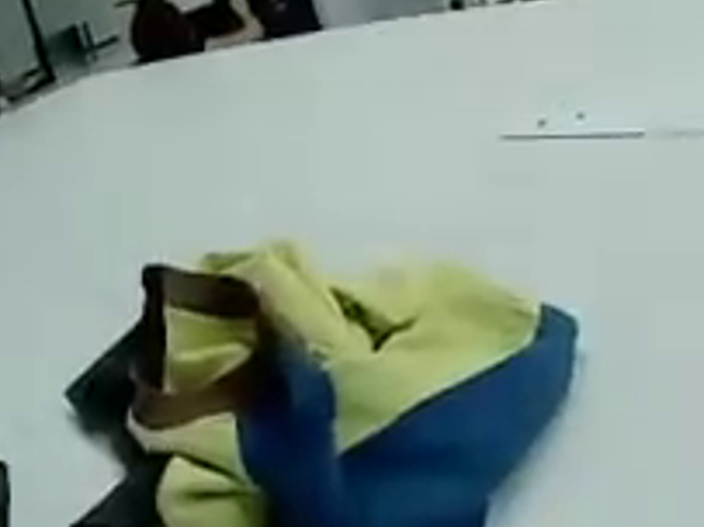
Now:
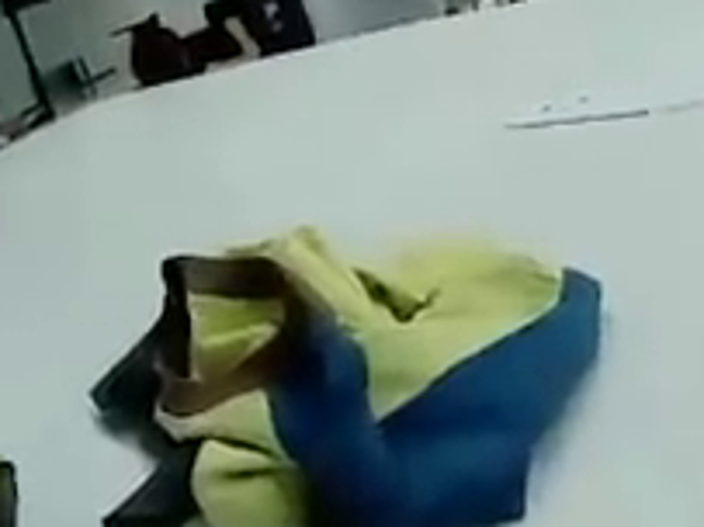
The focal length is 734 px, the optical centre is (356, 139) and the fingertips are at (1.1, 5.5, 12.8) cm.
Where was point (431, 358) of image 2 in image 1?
[399, 392]
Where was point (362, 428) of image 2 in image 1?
[325, 459]
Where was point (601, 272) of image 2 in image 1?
[578, 309]
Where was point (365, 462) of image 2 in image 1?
[326, 493]
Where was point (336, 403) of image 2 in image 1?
[301, 431]
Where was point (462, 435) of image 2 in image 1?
[424, 472]
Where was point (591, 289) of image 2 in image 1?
[567, 326]
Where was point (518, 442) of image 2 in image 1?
[479, 484]
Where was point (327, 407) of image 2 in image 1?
[292, 435]
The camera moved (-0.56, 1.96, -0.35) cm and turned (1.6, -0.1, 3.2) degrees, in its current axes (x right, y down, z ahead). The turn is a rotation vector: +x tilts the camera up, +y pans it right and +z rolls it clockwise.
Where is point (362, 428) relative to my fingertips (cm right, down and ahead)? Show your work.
In image 1: (325, 459)
Lens distortion: too large to triangulate
Depth ≈ 23.8 cm
Right of the camera ≈ 0.2 cm
Down from the camera ≈ 9.9 cm
Offset = (right, down, depth) − fingertips = (0.2, 9.9, 23.8) − (1.1, 5.5, 12.8) = (-0.9, 4.4, 11.0) cm
If I closed now, would that point be between the fingertips? no
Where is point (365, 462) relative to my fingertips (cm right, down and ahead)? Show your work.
In image 1: (326, 493)
Lens distortion: too large to triangulate
Depth ≈ 22.9 cm
Right of the camera ≈ 0.3 cm
Down from the camera ≈ 10.8 cm
Offset = (right, down, depth) − fingertips = (0.3, 10.8, 22.9) − (1.1, 5.5, 12.8) = (-0.8, 5.3, 10.1) cm
If I closed now, would that point be between the fingertips? no
